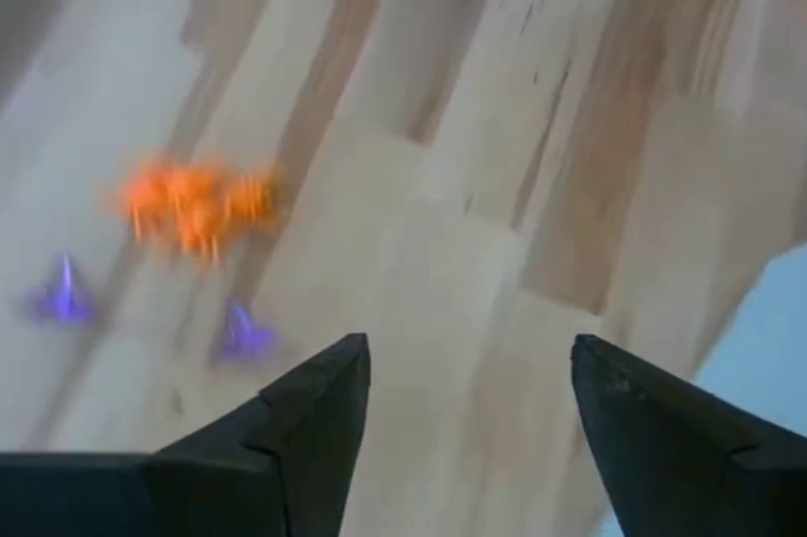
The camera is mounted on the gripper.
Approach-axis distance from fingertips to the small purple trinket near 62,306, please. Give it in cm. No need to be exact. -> 6 cm
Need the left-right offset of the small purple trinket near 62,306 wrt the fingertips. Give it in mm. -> 144 mm left
